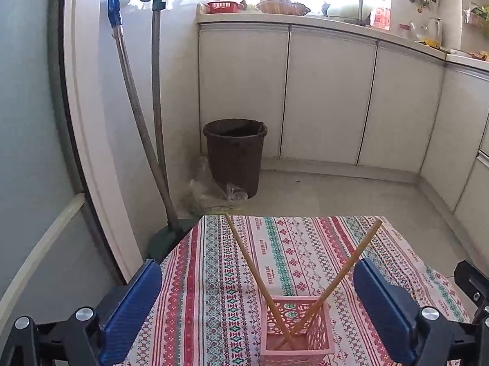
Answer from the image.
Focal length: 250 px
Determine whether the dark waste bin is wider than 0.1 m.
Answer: yes
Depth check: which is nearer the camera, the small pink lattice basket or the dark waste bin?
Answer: small pink lattice basket
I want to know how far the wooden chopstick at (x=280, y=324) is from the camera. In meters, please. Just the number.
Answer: 0.263
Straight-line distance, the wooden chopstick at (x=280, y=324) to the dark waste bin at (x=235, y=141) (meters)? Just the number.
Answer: 0.733
